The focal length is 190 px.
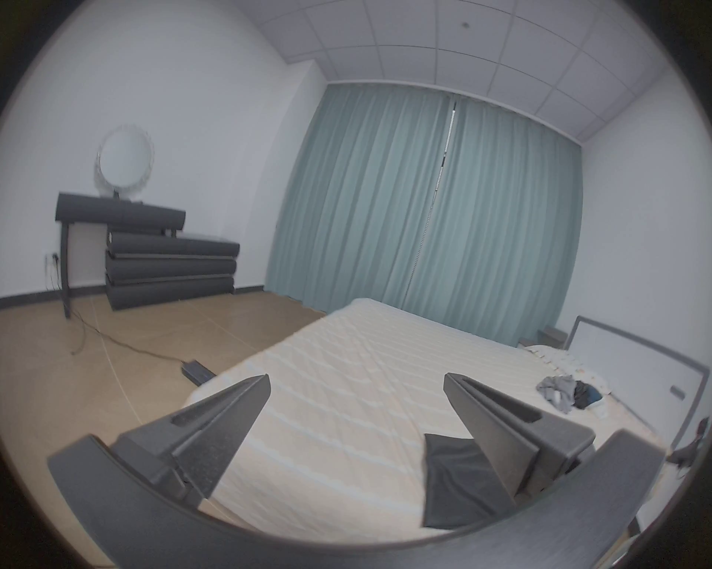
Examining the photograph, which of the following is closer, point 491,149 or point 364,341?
point 364,341

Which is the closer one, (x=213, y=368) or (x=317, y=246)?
(x=213, y=368)

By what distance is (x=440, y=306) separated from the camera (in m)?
1.701

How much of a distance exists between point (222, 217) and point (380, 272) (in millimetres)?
1817

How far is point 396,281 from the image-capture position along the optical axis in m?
1.796

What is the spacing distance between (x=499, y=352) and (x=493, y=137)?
6.789 ft

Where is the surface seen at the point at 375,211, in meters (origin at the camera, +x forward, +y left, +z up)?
(1.809, -0.201, 0.723)

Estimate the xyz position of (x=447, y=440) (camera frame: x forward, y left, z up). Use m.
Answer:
(0.320, -0.202, -0.338)

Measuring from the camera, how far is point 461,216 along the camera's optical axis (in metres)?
1.582

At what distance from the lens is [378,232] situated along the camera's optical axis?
5.963 ft

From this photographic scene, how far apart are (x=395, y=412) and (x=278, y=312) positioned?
170.0cm

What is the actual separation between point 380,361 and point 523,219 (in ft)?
6.319

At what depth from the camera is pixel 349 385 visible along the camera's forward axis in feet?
1.544

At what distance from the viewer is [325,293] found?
2042 millimetres

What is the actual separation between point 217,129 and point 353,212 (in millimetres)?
1652

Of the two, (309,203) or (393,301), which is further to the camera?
(309,203)

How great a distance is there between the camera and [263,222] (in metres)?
1.949

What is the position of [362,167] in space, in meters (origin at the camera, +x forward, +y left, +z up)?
(1.810, -0.082, 1.219)

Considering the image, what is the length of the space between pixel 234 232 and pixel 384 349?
191.3 cm

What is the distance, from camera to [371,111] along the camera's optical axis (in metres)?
1.720

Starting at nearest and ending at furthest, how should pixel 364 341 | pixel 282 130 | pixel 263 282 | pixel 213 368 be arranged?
1. pixel 364 341
2. pixel 213 368
3. pixel 282 130
4. pixel 263 282

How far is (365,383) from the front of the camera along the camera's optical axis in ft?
1.625

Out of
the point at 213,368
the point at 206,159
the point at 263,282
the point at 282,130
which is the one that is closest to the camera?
the point at 213,368
